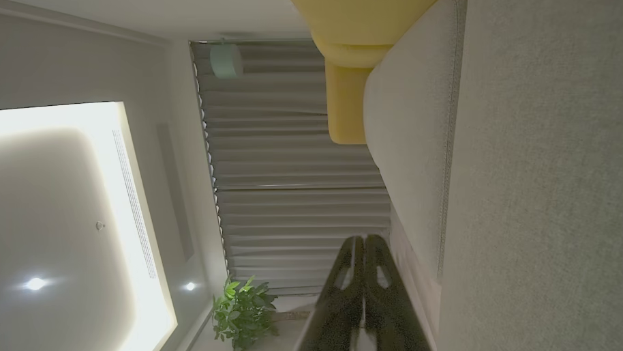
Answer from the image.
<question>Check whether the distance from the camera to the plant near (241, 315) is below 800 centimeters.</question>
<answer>Yes.</answer>
